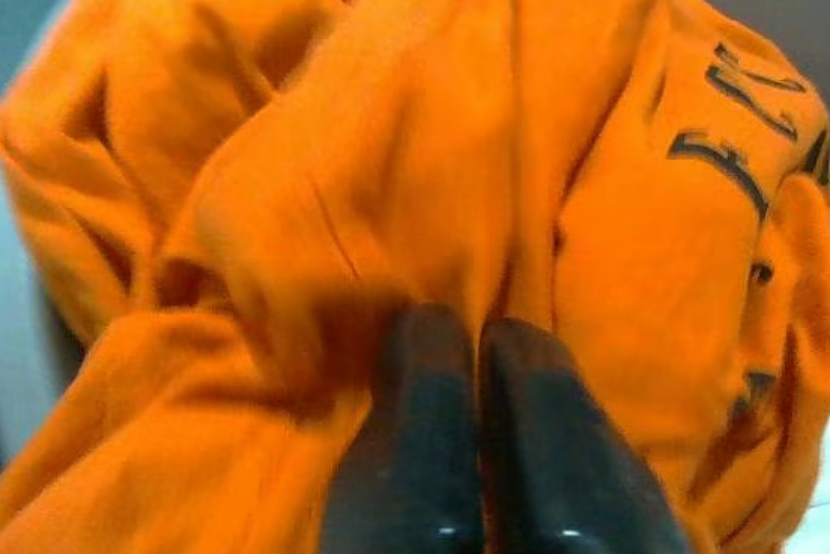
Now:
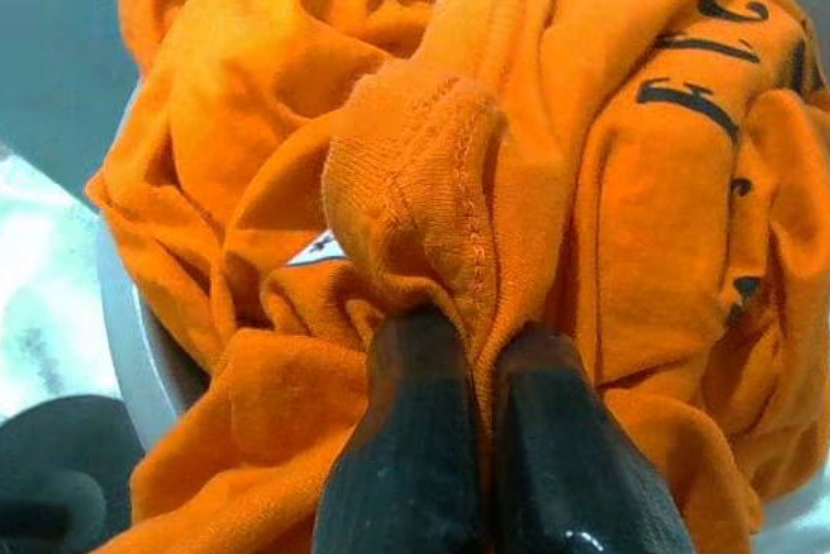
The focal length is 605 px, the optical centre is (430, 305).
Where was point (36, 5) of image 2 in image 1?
out of view
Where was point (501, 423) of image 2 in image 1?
on the gripper
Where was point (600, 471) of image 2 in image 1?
on the gripper
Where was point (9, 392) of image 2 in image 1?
out of view
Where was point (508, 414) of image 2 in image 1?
on the gripper
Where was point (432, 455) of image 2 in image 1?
on the gripper
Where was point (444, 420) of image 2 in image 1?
on the gripper
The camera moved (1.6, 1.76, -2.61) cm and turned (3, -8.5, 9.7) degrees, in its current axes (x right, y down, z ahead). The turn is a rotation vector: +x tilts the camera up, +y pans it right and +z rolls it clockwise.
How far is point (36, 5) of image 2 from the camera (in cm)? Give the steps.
Match in image 1: out of view, so can't triangulate
Depth by eye ≈ 23.1 cm
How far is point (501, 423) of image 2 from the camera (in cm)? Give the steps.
Match in image 1: it moves with the camera, so can't triangulate
Depth by eye ≈ 7.3 cm
